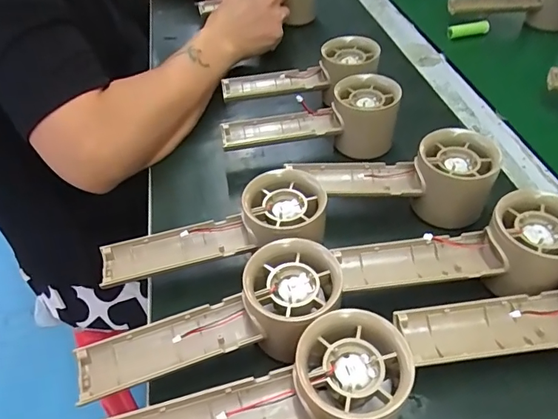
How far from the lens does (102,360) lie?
25.9 cm

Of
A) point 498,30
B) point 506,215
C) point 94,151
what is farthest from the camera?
point 498,30

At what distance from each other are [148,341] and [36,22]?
0.884ft

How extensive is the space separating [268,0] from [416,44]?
18.8 centimetres

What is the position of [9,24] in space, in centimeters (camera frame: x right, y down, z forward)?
(-21.6, -14.8, 35.9)

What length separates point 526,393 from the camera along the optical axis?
0.253m

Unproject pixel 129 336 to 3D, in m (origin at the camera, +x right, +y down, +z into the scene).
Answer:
(-0.088, 0.075, 0.264)

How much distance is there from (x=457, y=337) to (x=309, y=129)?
22.2 centimetres

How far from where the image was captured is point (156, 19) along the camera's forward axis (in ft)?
2.187

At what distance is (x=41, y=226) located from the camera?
1.979 ft

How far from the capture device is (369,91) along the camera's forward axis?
0.398 meters

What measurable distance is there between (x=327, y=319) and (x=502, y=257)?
12.5 cm

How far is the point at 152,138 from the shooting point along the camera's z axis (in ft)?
1.290

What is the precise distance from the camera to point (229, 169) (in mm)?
418

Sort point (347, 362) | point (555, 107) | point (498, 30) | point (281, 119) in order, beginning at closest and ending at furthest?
point (347, 362)
point (281, 119)
point (555, 107)
point (498, 30)

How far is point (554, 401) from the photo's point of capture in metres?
0.251

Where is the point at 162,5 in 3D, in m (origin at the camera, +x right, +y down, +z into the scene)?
(-0.180, -0.316, 0.692)

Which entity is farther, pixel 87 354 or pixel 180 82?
pixel 180 82

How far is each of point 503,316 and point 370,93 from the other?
21.9 cm

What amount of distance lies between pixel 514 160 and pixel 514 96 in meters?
0.309

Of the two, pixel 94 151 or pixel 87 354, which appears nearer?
pixel 87 354

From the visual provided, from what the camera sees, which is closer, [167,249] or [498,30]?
[167,249]

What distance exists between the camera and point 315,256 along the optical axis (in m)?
0.271
